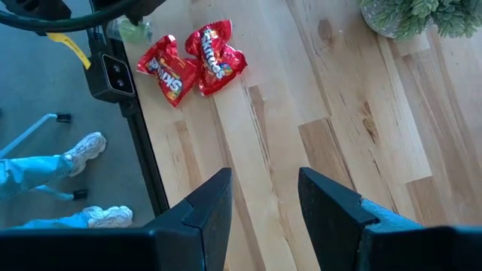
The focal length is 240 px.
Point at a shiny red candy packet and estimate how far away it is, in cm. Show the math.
Pixel: (223, 60)
Endpoints: (205, 25), (225, 83)
Size in the image = sqrt((225 - 205)^2 + (83 - 25)^2) = 61 px
Real size: about 7.3 cm
Depth = focal length * real size / size in the image = 240 * 7.3 / 61 = 28.7 cm
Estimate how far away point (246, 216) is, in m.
0.30
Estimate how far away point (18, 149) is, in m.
1.23
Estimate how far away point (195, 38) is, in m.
0.29
